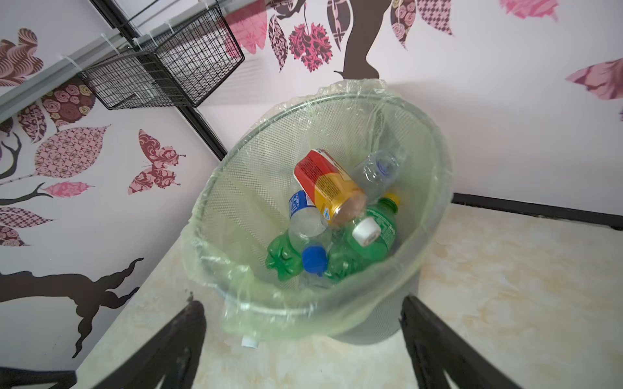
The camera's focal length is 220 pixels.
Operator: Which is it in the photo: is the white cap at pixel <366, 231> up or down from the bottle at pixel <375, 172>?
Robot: Down.
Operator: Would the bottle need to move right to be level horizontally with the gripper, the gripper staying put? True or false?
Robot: False.
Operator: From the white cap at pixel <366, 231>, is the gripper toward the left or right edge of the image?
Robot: Left.
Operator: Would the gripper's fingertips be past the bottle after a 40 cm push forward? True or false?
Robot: True.
